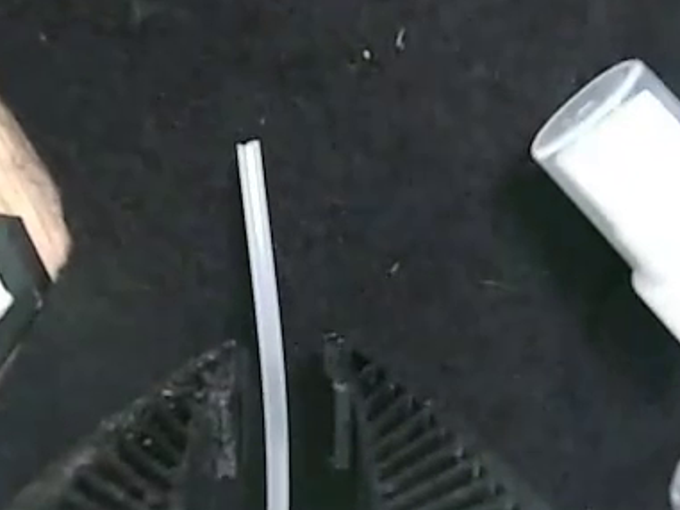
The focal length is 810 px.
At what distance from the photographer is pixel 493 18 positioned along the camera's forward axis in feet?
0.375

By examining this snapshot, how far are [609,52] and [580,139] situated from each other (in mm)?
19

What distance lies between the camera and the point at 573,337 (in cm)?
12.6

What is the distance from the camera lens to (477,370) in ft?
0.420

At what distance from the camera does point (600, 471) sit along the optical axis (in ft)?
0.433

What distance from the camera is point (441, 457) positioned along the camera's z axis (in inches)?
4.10

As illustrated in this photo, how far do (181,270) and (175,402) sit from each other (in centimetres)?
2.2

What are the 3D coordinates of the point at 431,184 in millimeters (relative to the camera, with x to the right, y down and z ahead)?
(13, -10, 120)

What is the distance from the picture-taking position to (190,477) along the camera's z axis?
0.338 feet

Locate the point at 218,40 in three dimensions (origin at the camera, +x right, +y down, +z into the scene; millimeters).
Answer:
(-17, -31, 116)

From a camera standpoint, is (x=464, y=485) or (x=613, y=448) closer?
(x=464, y=485)

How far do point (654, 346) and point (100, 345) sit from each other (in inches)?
3.41

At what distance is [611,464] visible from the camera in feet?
0.432

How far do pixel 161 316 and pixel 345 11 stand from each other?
5.4 centimetres

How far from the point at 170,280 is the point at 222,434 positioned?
1.00 inches

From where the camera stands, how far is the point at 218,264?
0.124 meters

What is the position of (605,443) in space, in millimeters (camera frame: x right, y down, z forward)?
(42, 30, 131)

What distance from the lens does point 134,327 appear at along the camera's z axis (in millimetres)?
127

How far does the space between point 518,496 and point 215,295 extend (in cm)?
5.5
